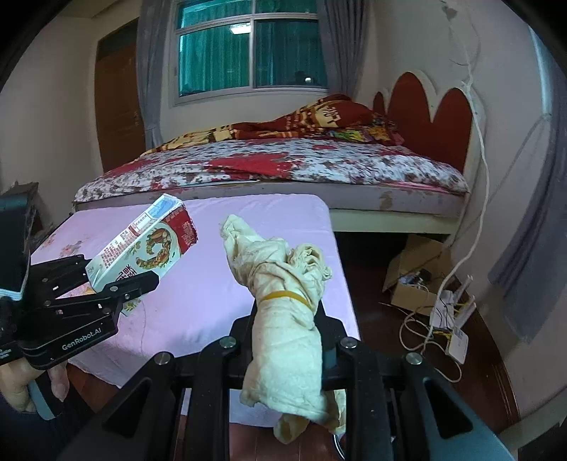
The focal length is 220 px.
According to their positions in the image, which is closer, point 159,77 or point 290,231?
point 290,231

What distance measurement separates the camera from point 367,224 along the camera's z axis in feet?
2.679

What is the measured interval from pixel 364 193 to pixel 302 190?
0.229 metres

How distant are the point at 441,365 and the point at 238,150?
1297 millimetres

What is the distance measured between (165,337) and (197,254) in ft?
0.684

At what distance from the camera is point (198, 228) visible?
531 millimetres

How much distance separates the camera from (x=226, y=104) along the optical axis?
5.768ft

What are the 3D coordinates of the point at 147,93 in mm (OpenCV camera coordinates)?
(-1376, -1503, 1439)

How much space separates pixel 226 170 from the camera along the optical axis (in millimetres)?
709

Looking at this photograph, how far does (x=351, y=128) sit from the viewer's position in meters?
1.272

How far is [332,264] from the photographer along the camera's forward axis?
400 millimetres

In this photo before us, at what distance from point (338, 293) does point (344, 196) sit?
19.19 inches

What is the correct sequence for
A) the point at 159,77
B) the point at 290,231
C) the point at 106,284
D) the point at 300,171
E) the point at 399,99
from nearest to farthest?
the point at 106,284 → the point at 290,231 → the point at 300,171 → the point at 399,99 → the point at 159,77

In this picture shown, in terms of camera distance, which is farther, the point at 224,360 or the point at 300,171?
the point at 300,171

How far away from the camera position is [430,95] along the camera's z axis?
818mm

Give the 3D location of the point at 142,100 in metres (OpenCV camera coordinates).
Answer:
(-1.447, -1.457, 1.471)

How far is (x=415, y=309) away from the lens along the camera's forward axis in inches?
30.51

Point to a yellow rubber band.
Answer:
[284,294]
